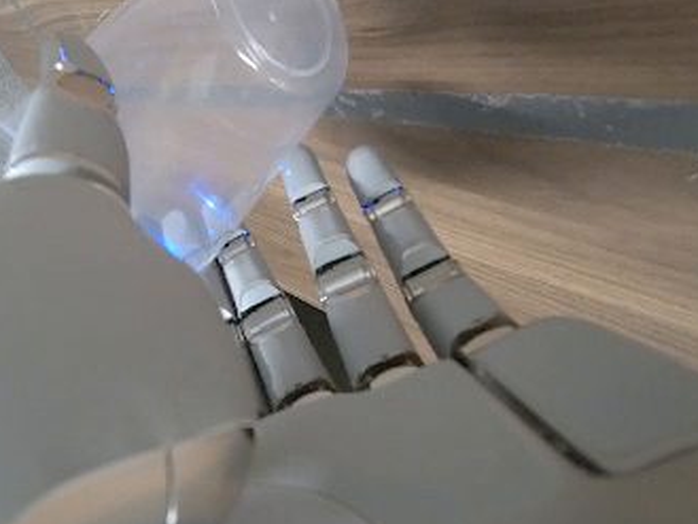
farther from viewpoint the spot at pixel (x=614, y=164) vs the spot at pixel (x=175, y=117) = the spot at pixel (x=614, y=164)
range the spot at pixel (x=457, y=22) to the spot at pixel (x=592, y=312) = 0.16 metres
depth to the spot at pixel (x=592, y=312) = 0.28 metres
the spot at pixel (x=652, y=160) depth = 0.20 metres
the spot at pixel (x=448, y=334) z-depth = 0.11 metres
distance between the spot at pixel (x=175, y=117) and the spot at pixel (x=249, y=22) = 0.03 metres
